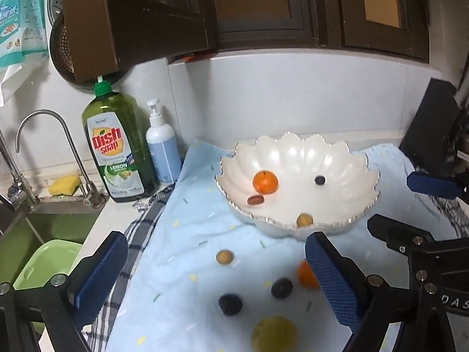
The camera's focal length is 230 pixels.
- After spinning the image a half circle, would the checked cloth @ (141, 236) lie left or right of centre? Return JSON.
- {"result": "right"}
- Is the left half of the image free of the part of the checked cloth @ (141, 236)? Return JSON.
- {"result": "no"}
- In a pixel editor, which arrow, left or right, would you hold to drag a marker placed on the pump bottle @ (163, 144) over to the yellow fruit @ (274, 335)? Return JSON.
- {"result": "right"}
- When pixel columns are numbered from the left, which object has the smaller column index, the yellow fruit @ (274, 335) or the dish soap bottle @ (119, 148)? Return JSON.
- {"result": "the dish soap bottle"}
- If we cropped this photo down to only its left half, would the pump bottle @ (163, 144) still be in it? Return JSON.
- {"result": "yes"}
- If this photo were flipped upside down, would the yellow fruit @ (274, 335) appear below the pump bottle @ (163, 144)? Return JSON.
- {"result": "no"}
